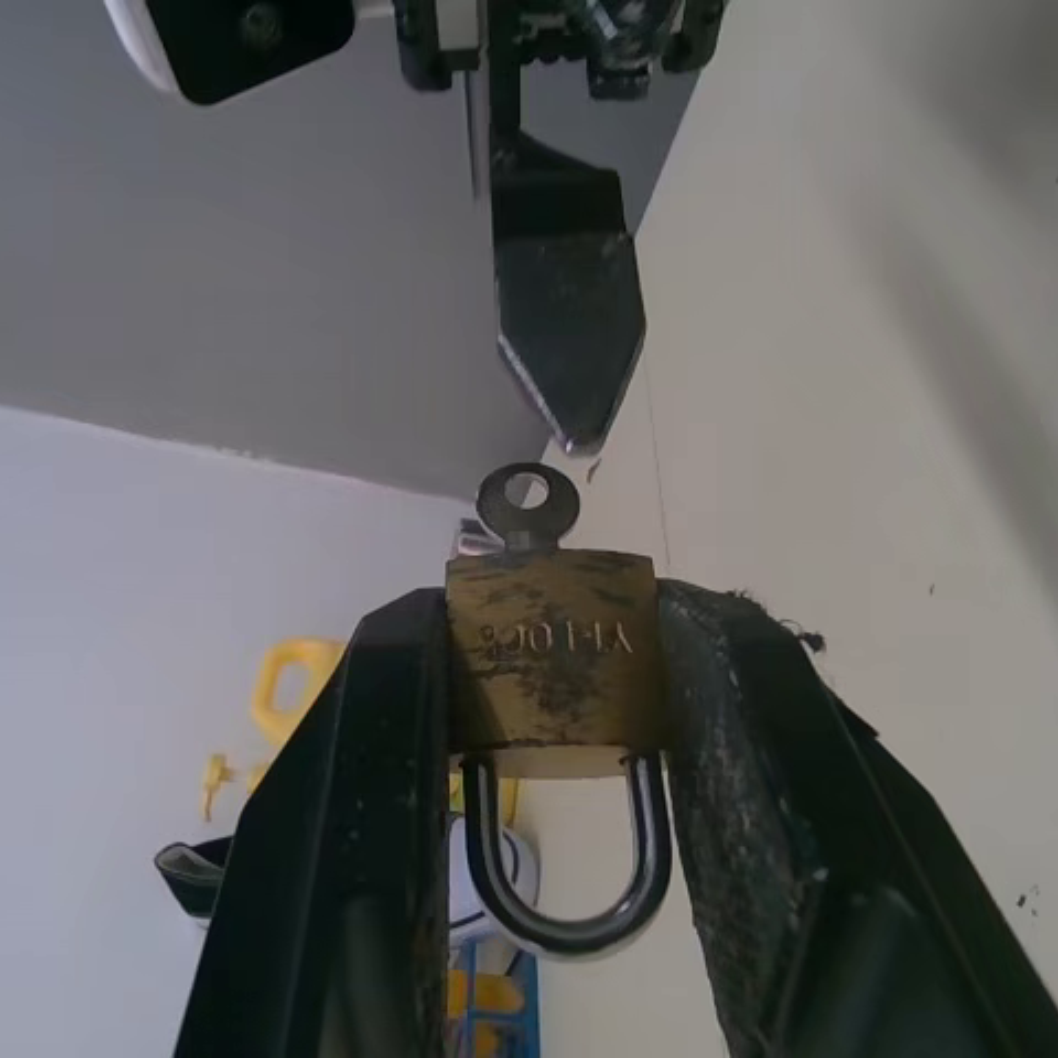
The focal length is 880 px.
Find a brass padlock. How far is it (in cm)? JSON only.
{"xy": [556, 649], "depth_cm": 9.1}
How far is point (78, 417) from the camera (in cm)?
88.4
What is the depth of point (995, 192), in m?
0.264
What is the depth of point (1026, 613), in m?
0.217
